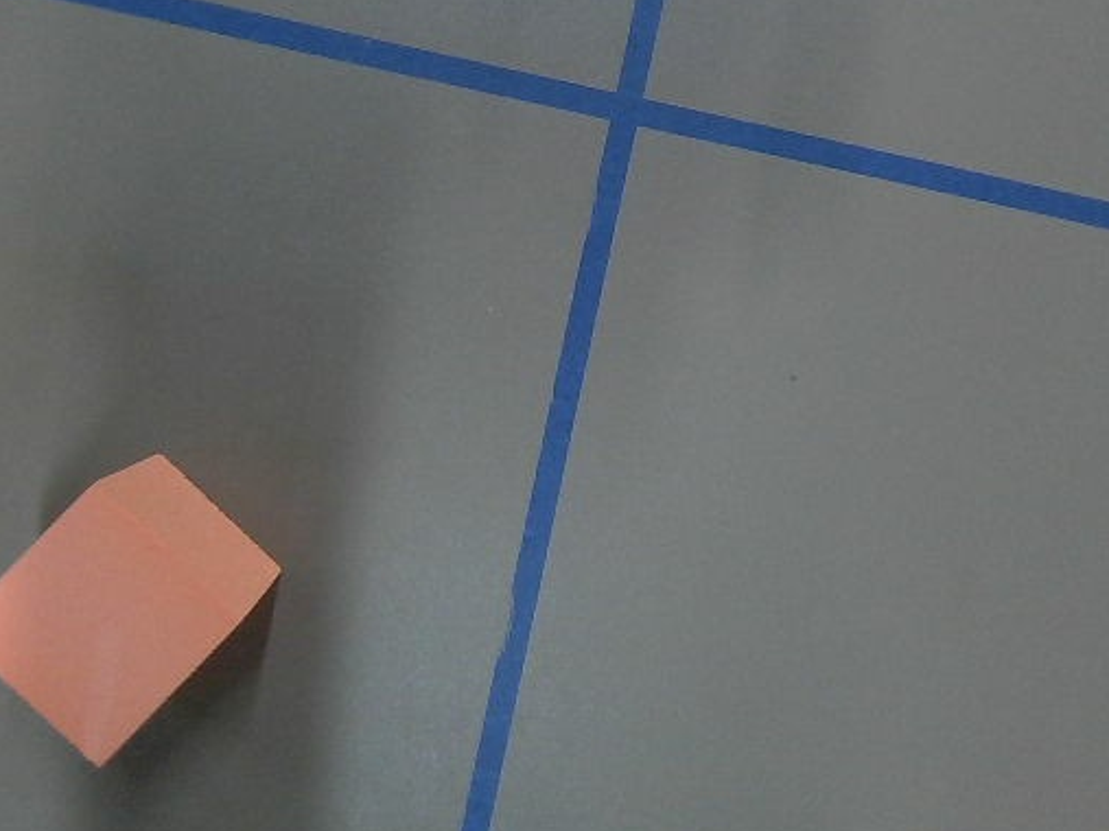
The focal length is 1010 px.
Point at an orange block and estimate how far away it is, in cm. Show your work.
Location: (114, 606)
Edges: (46, 530), (191, 676)
Apparent size = √((191 − 46)² + (676 − 530)²) = 206 px
Real size ≈ 5.6 cm
Depth = focal length × real size / apparent size = 1010 × 5.6 / 206 = 27.5 cm
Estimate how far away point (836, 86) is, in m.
0.37
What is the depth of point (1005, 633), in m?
0.38
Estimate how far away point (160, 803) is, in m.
0.36
